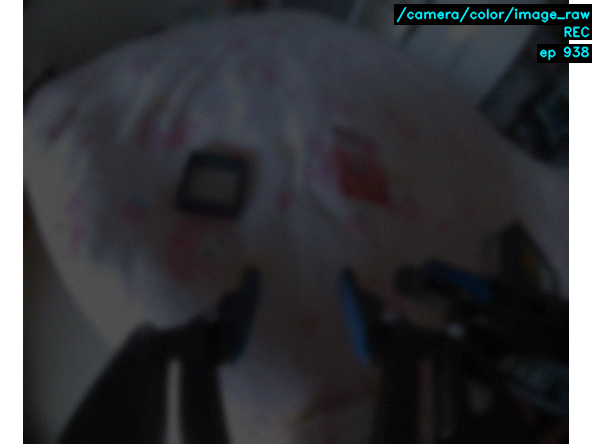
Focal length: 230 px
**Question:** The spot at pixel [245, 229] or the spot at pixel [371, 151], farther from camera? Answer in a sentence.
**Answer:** It's the spot at pixel [371, 151].

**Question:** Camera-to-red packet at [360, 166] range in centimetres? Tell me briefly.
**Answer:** Approximately 33.4 centimeters.

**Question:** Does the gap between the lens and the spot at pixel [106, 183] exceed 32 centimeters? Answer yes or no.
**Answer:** No.

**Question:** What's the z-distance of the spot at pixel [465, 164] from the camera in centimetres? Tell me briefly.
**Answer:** Depth: 46.9 centimeters.

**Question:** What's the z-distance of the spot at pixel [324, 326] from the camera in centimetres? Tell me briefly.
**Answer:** 20.3 centimeters from the camera.

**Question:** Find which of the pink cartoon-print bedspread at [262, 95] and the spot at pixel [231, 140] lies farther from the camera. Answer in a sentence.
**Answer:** The more distant is the pink cartoon-print bedspread at [262, 95].

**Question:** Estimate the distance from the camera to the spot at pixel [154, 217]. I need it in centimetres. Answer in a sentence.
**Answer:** That's 18.4 centimeters.

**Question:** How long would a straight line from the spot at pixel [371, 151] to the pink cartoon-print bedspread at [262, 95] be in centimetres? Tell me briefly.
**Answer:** Straight line: 20.6 centimeters.

